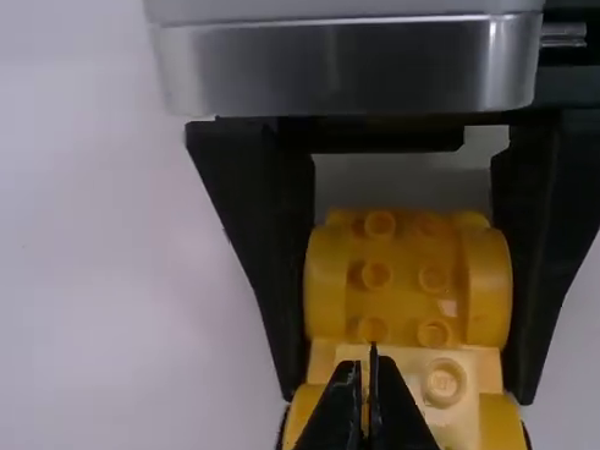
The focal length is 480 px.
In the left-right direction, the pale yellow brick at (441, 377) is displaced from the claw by 0.020 m to the right.
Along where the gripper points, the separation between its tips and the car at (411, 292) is 0.037 m.
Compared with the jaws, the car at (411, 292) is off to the right.
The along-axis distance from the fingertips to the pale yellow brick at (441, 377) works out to 0.015 m.
